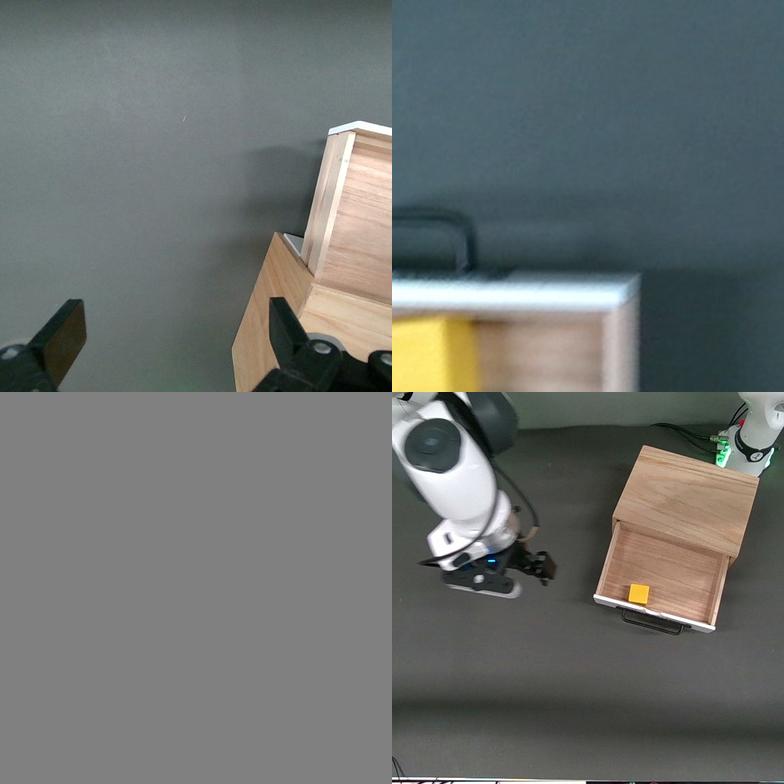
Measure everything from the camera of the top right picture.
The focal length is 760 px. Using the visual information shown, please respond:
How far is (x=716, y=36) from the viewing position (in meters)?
0.479

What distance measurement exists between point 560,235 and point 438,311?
129mm

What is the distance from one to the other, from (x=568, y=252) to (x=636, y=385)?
10.2 cm

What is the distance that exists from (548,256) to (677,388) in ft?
0.410

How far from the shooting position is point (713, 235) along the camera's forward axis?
0.494m

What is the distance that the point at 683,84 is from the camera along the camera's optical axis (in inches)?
19.11

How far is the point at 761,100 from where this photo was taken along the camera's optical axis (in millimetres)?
479

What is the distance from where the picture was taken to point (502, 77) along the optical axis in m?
0.502

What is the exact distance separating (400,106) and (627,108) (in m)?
0.153

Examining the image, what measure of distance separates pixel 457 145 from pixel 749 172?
195 mm

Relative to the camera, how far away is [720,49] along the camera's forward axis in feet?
1.573

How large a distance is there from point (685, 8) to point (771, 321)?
211 millimetres

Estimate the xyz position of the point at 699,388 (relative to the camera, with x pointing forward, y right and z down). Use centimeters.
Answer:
(50.7, 7.5, 13.0)

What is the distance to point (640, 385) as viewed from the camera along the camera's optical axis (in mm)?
513

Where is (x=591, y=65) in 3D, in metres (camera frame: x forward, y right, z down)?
(0.493, 0.003, -0.085)

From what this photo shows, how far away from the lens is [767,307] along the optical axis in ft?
1.622

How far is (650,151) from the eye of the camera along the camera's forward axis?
494mm

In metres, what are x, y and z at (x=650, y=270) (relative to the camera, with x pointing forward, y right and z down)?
(0.503, 0.042, 0.049)
